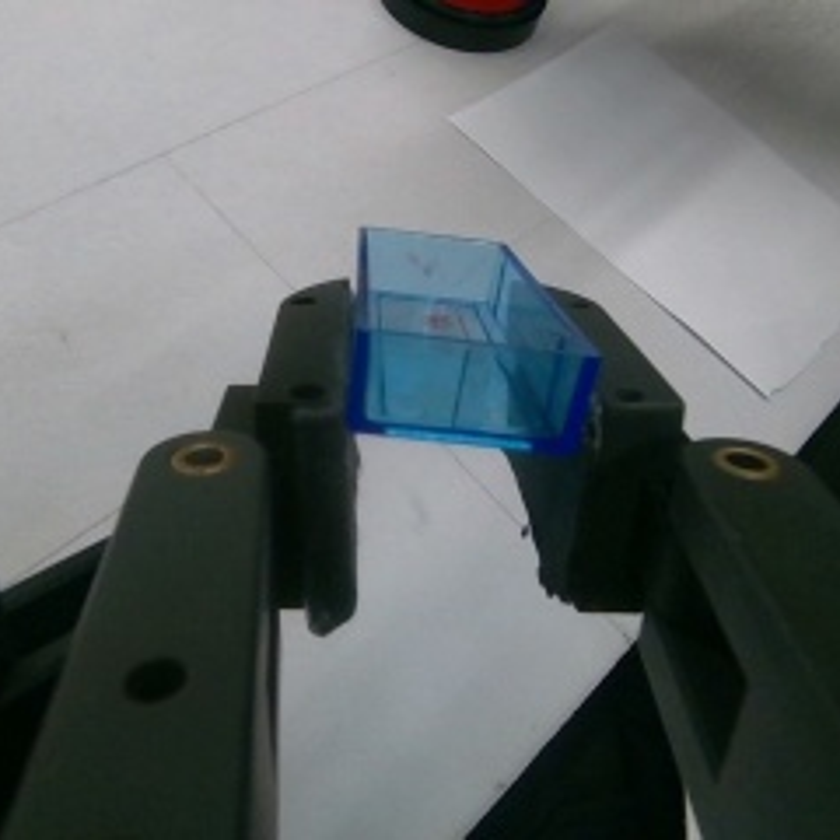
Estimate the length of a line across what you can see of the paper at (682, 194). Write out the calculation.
True size ≈ 14.6 cm
Edges: (539, 70), (835, 327)
Size in pixels = √((835 − 539)² + (327 − 70)²) = 392 px
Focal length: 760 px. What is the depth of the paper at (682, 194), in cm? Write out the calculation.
Distance from the camera = focal length × true size / size in pixels = 760 × 14.6 / 392 = 28.3 cm
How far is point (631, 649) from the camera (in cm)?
19.2
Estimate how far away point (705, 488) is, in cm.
7.6
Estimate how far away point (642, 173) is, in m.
0.28
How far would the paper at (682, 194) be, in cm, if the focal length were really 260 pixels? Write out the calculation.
Distance from the camera = focal length × true size / size in pixels = 260 × 14.6 / 392 = 9.7 cm
